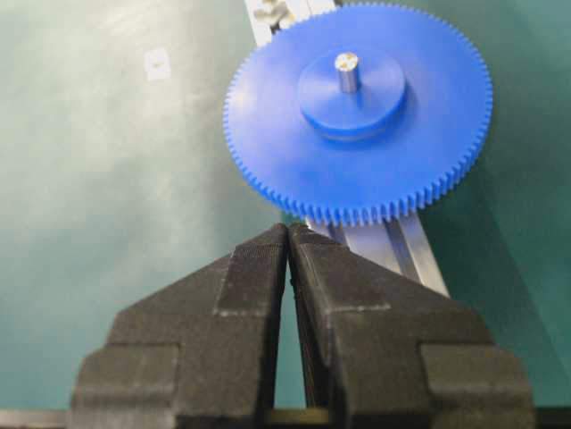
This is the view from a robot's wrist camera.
Prompt: Of the two, the spot at (24,164) and the shaft at pixel (347,69), which one is farther back?
Response: The spot at (24,164), by depth.

Prompt: Could you tell me how far apart the spot at (489,241) and the shaft at pixel (347,69) really are?
Response: Roughly 12.2cm in a straight line.

Prompt: What is the Euclidean distance between the spot at (424,84) and the spot at (78,277)?
Response: 23.6cm

Prompt: depth from camera for the spot at (265,114)
Response: The camera is 31.0cm from the spot at (265,114).

Prompt: I want to know how far the spot at (194,17) is from the camera.
Response: Roughly 45.6cm.

Prompt: Depth estimate for the spot at (78,277), please.
Response: 36.3cm from the camera.

